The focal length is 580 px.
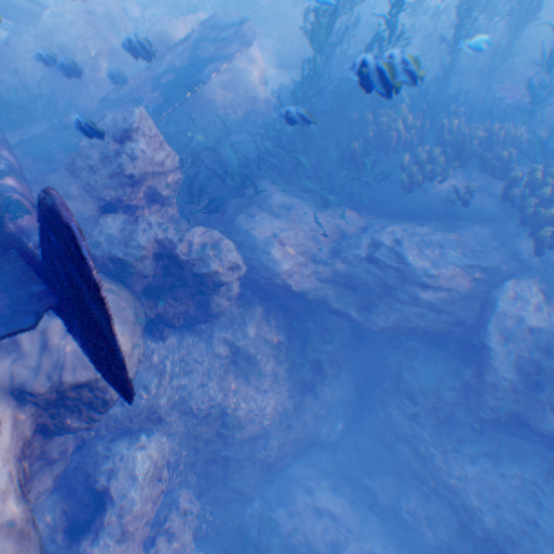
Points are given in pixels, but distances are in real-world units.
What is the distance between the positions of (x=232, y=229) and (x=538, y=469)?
252 inches

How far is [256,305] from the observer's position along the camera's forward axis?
11.1m

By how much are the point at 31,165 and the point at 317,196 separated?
18.6 feet

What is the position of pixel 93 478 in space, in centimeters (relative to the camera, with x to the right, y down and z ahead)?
(-267, 288, 831)

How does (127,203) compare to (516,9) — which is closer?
(127,203)

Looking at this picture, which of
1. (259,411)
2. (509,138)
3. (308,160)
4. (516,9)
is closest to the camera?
(259,411)

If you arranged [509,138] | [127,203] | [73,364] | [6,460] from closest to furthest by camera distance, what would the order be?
1. [6,460]
2. [73,364]
3. [127,203]
4. [509,138]

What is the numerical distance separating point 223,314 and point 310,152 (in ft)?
13.2

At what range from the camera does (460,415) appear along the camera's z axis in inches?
469

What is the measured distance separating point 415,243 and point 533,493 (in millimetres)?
4414

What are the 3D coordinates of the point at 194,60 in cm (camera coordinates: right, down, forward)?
(-179, -471, 1205)

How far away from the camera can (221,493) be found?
11868 mm

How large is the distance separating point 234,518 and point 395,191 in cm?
758

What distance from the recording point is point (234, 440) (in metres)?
11.1

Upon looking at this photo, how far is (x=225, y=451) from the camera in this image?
11.2 m

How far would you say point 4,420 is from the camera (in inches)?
243

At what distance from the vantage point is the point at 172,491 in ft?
35.4

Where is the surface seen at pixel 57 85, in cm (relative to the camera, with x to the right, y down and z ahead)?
(-600, -524, 1461)

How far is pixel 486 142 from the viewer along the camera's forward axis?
41.7 feet

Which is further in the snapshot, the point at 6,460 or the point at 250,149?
the point at 250,149

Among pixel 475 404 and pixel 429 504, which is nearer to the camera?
pixel 475 404

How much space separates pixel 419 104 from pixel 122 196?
7863 millimetres

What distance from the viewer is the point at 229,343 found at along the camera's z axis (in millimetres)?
10464
